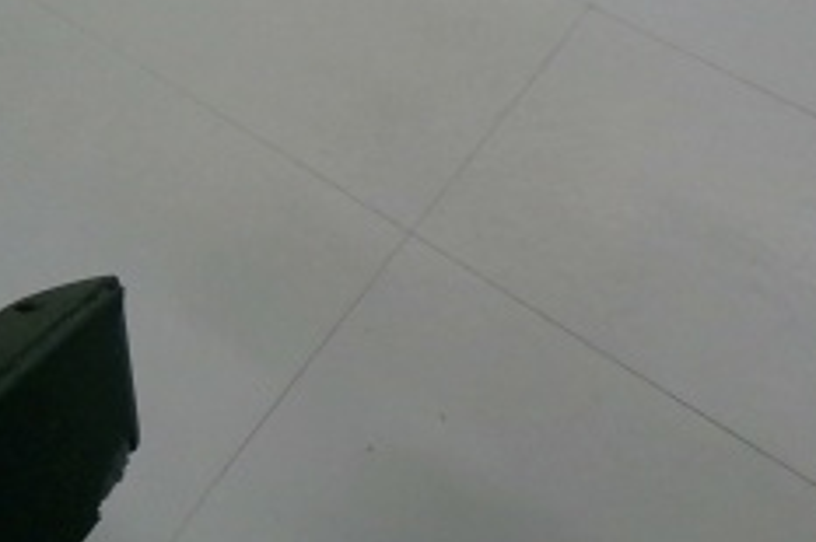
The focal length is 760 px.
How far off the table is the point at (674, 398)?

0 mm

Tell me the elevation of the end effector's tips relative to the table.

77 mm

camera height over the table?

183 mm

